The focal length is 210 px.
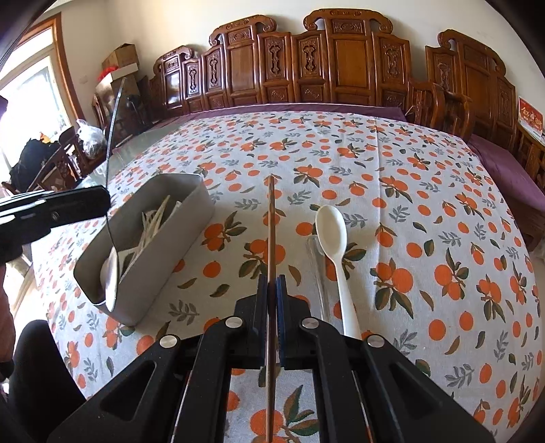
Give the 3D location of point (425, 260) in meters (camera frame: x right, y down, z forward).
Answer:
(0.167, 0.033, 0.180)

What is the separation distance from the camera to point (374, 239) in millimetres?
212

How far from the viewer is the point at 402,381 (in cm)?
4.5

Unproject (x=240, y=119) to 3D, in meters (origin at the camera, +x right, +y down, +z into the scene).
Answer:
(-0.099, -0.352, 0.599)

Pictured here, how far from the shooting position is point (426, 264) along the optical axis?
0.176m

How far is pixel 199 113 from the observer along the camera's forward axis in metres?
1.320

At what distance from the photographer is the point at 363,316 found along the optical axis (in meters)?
0.159

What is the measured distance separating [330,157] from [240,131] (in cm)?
27.8

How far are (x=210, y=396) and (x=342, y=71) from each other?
4.330 ft

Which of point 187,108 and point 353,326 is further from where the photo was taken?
point 187,108

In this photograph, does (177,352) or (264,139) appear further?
(264,139)

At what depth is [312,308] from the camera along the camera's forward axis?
173 mm

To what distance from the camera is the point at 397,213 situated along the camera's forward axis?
233 mm

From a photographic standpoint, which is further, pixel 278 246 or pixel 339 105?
pixel 339 105

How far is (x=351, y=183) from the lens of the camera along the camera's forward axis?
0.286m

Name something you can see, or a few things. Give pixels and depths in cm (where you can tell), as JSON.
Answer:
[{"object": "grey bin", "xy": [160, 259], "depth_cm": 20.1}, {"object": "white spoon", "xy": [336, 239], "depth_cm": 21.0}, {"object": "brown chopstick", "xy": [271, 225]}, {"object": "clear utensil", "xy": [315, 269]}, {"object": "orange-print tablecloth", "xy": [426, 204], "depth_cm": 23.4}]

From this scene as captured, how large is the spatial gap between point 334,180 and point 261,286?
0.777ft

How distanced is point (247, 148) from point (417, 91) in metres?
0.842
